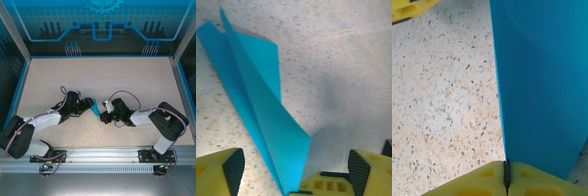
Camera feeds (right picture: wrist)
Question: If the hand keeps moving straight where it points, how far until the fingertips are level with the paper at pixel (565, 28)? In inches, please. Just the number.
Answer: 2.0

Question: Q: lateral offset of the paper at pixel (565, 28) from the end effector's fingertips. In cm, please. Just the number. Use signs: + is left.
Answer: -2.8

